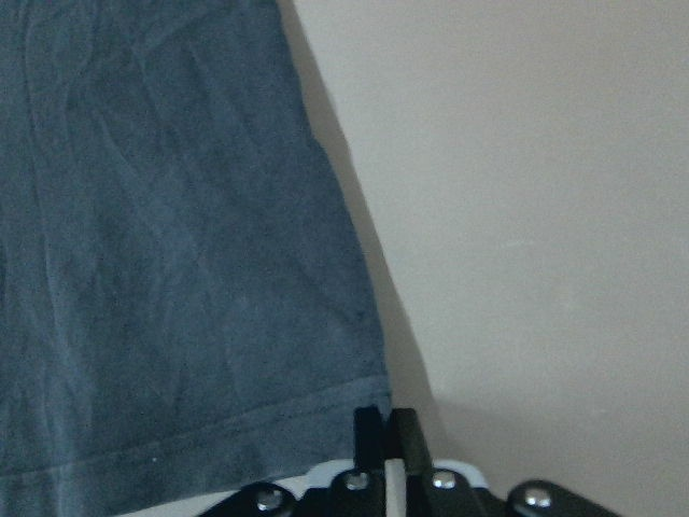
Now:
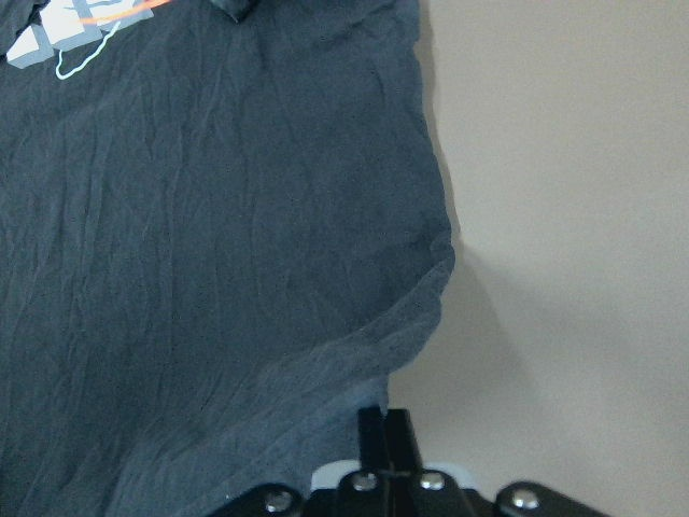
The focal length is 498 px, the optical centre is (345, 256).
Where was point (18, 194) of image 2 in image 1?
out of view
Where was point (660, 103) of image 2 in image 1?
out of view
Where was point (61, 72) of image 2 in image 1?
out of view
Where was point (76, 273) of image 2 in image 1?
out of view
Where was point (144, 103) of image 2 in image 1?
out of view
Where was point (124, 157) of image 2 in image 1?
out of view
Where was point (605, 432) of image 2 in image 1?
[473, 174]
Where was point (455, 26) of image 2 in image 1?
out of view
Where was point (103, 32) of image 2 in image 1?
out of view
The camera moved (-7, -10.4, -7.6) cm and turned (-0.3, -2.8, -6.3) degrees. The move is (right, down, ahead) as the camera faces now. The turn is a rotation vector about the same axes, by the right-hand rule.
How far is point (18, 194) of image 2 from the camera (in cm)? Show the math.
Same point in image 1: out of view, so can't triangulate
Depth by eye ~ 42.1 cm
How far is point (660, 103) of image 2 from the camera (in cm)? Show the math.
Same point in image 1: out of view, so can't triangulate
Depth by eye ~ 26.6 cm
